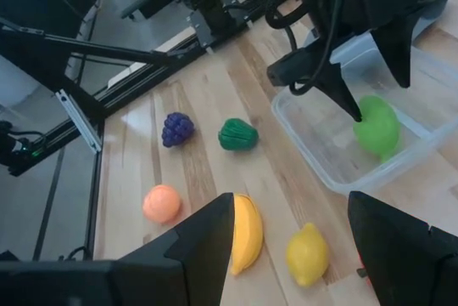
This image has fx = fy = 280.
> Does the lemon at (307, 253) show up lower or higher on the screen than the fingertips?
lower
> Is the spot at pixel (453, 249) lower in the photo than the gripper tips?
yes
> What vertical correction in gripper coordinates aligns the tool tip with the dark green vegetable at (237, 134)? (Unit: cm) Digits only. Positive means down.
5.7
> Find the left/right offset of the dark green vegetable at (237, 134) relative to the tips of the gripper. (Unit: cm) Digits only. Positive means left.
5.2
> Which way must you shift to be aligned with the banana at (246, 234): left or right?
left
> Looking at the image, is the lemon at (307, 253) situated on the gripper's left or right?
right
